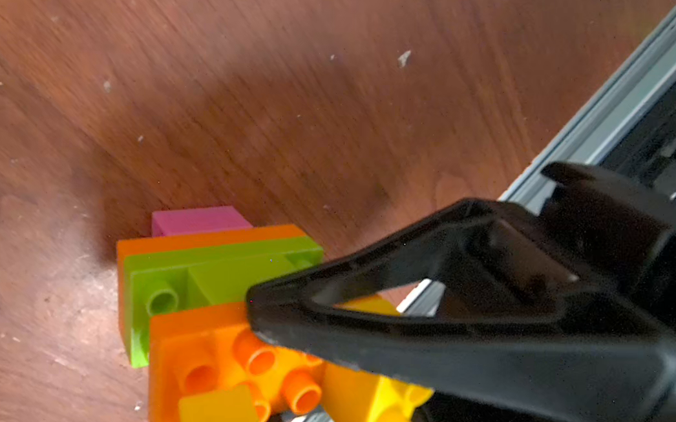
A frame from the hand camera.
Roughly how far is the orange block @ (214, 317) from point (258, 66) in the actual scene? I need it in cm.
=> 8.8 cm
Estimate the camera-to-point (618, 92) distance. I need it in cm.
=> 28.1 cm
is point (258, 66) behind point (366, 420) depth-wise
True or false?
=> True
